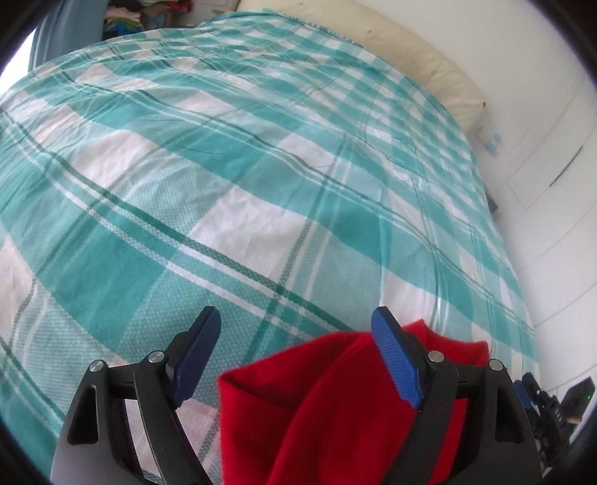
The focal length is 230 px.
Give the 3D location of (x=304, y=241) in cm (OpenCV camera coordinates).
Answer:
(0.7, -0.5, 19.8)

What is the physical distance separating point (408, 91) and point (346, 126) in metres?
0.781

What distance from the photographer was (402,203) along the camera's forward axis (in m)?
0.330

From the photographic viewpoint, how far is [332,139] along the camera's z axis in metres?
0.356

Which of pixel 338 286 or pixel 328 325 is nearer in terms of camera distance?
pixel 328 325

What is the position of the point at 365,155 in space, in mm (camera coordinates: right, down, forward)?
(129, -171, 388)

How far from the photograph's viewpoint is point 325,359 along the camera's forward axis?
14.3 centimetres

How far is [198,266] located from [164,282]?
0.088ft

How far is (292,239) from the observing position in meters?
0.193

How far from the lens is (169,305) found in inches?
5.05

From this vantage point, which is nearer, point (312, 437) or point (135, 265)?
point (312, 437)

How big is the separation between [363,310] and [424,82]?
138.0 centimetres

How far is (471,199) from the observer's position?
0.604 m

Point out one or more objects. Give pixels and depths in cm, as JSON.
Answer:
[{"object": "bed", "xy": [261, 168], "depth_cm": 23.3}, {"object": "sweater", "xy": [336, 403], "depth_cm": 12.7}]

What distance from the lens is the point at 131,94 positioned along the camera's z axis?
22.4cm

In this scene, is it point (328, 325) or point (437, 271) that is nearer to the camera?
point (328, 325)

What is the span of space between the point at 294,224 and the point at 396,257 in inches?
4.88

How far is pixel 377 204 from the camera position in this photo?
28.2 cm
